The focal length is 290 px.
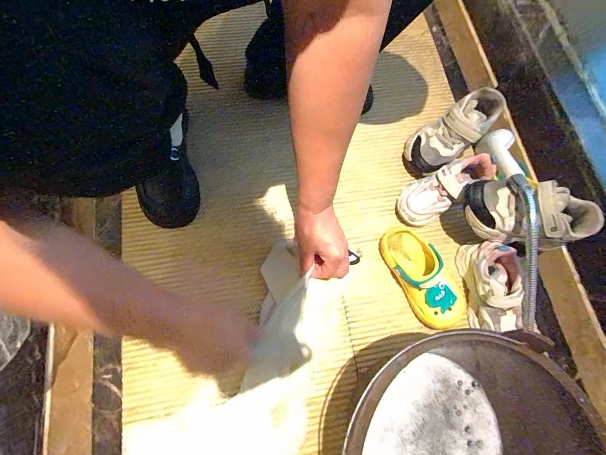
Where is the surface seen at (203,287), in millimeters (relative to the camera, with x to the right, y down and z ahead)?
(-165, 99, 488)

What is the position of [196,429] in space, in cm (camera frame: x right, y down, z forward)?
(-15.2, 28.9, 42.1)

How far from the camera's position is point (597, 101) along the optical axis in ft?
1.73

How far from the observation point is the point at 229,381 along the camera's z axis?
44.3 centimetres

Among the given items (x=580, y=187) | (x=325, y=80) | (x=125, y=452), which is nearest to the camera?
(x=325, y=80)

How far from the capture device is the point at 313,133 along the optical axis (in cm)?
31.7

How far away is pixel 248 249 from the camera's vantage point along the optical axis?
50.7cm

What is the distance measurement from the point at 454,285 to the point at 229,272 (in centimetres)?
37.2

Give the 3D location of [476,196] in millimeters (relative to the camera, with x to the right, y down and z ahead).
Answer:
(264, -47, 448)

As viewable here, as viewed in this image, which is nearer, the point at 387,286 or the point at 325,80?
the point at 325,80

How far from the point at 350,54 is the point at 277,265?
0.33 m

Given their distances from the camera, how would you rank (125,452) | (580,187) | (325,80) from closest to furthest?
(325,80)
(125,452)
(580,187)

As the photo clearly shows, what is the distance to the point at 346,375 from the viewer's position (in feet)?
1.51

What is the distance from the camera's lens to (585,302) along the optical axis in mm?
518

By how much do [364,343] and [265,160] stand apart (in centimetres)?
36.0

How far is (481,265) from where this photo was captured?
459 mm

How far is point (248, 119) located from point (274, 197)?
0.484 feet

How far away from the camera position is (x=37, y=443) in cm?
41.1

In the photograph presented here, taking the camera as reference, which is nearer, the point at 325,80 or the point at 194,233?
the point at 325,80

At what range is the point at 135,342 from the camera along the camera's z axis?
448mm

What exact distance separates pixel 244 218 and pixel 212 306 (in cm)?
15.8

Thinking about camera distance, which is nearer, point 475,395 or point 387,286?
point 475,395
